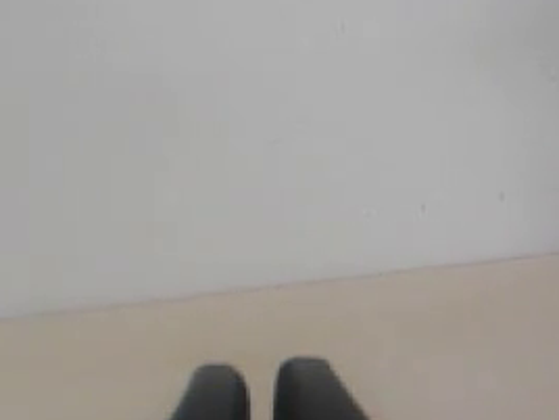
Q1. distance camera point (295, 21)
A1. 649 millimeters

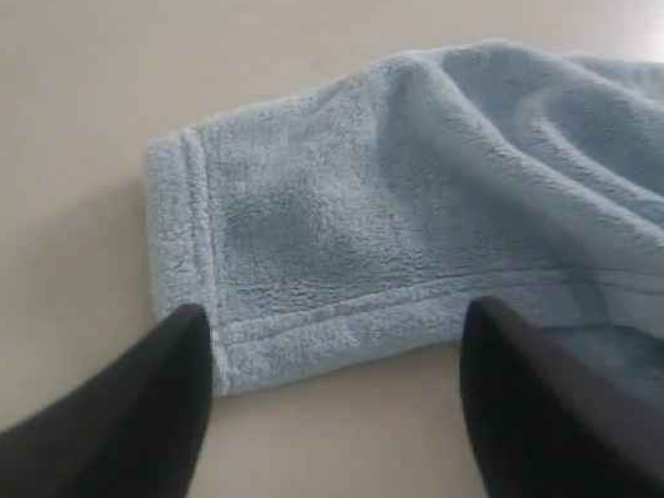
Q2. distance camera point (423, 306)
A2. 226 millimeters

